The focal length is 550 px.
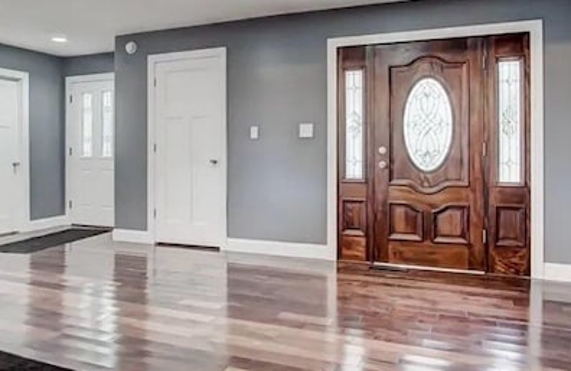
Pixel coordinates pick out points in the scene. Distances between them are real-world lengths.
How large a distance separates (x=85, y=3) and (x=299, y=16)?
204cm

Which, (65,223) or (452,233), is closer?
(452,233)

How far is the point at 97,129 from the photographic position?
7427mm

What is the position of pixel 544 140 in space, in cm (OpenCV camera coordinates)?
(211, -37, 465)

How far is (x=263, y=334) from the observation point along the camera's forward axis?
10.3 feet

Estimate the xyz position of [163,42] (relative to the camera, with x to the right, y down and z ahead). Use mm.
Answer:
(-1366, -1600, 5944)

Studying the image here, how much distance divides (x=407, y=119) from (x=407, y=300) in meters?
1.79

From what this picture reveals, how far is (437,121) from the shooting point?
4.94m

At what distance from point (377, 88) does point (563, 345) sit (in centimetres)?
273

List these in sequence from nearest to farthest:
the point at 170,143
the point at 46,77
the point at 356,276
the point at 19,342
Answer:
1. the point at 19,342
2. the point at 356,276
3. the point at 170,143
4. the point at 46,77

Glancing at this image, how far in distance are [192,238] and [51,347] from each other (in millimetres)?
3094

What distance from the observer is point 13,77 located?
6.76 meters

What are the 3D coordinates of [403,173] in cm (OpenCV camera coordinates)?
(105, -11, 504)

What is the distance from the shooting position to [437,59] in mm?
4913

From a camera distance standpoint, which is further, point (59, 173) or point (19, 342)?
point (59, 173)

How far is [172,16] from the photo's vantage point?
5352 millimetres

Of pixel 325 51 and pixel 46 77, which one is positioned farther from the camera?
pixel 46 77

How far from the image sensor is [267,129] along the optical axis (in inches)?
218

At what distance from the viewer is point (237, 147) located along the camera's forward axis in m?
5.67

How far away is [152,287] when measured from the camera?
412 cm

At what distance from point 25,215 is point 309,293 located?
471 cm

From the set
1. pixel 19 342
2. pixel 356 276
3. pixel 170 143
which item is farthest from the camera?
pixel 170 143

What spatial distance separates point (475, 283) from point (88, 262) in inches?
133
